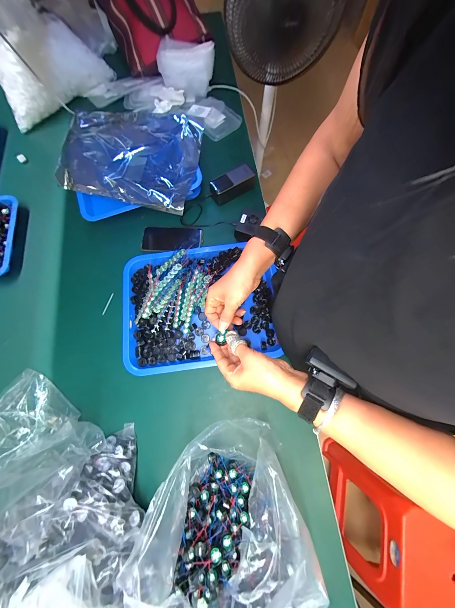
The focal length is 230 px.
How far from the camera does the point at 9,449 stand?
481 millimetres

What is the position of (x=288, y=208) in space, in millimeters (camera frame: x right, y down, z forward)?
(94, -146, 353)

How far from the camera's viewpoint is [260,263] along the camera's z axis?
369 mm

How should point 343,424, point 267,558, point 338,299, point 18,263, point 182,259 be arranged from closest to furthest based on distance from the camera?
point 338,299
point 343,424
point 267,558
point 182,259
point 18,263

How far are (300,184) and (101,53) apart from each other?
862mm

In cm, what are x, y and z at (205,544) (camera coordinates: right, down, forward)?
(-3.4, 38.0, 36.2)

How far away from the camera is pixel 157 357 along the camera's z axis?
1.758 ft

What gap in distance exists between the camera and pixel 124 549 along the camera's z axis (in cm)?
37.6

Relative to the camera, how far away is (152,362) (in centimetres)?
53.2

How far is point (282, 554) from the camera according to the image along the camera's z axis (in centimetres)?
34.2

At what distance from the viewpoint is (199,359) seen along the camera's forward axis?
1.752 ft

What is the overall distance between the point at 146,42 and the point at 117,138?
12.10 inches

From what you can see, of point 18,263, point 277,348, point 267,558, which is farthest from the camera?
point 18,263

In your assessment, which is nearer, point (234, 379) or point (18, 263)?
point (234, 379)

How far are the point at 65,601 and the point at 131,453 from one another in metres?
0.190

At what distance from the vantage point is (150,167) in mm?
615

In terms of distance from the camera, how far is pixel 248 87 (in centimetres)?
77.5

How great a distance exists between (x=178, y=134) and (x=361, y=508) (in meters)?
1.815

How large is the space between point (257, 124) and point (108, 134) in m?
0.561

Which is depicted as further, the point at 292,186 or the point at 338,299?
the point at 292,186

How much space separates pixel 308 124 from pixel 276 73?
121.1 centimetres

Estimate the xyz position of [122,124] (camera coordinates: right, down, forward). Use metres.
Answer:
(-0.276, -0.468, 0.599)

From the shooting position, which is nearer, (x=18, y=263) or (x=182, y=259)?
(x=182, y=259)
